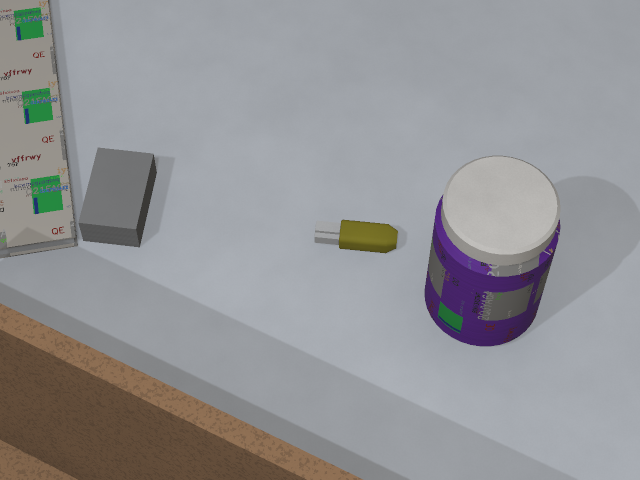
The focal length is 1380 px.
In this image, the depth of the plug @ (357, 235) is roughly 82.4 centimetres.
The camera's distance to the block @ (118, 197) comes out to 82.8 centimetres.
The longest measurement of the block @ (118, 197) is around 5.9 centimetres.
Judging from the image, the plug @ (357, 235) is about 4.8 centimetres long.
To grasp the plug @ (357, 235), the gripper must open about 1.7 centimetres.
